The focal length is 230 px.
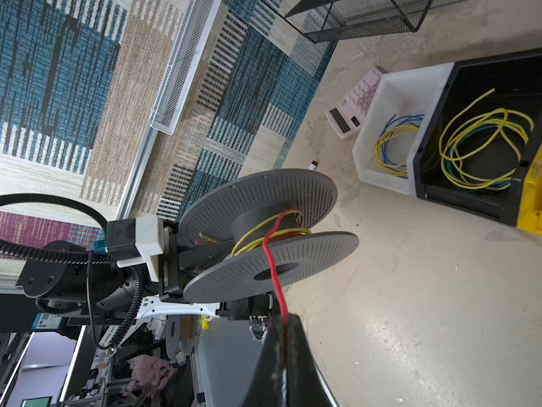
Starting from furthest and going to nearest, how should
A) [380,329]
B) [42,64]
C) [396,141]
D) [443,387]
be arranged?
[42,64] → [396,141] → [380,329] → [443,387]

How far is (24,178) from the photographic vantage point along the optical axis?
1.972 feet

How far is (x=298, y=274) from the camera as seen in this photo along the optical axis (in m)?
0.284

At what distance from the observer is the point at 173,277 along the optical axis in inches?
11.35

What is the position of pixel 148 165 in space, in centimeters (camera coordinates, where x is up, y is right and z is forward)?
(10.5, -35.9, 69.9)

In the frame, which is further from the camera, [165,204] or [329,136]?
[165,204]

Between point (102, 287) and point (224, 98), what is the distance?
57.1 centimetres

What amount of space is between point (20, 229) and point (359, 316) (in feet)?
2.816

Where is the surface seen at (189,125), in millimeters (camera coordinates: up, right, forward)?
(217, -240, 694)

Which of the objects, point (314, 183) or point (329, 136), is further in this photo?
point (329, 136)

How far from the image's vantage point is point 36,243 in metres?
0.669

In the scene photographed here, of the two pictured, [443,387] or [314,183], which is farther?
[443,387]

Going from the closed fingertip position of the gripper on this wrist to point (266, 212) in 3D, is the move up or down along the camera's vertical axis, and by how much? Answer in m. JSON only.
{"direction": "up", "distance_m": 0.040}

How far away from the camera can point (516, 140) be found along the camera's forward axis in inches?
10.83

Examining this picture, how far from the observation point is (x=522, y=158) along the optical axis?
223 millimetres

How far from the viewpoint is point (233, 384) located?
0.704m

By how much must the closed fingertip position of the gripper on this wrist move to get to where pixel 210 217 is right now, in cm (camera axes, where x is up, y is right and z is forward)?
(3.5, -6.9, 15.5)

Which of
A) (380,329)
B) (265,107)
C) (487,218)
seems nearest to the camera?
(487,218)

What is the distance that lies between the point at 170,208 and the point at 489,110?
804 millimetres

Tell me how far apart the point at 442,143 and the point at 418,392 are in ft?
1.117

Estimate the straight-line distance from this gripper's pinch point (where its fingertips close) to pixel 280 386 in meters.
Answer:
0.032

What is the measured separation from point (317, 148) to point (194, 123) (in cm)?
37.1

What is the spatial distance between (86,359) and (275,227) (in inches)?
41.37

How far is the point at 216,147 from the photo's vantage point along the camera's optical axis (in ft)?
2.456

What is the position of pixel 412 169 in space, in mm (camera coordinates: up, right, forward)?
(48, 213, 329)

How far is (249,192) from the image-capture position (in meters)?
0.228

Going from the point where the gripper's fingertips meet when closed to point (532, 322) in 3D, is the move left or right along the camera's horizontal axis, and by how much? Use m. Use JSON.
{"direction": "right", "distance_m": 0.293}
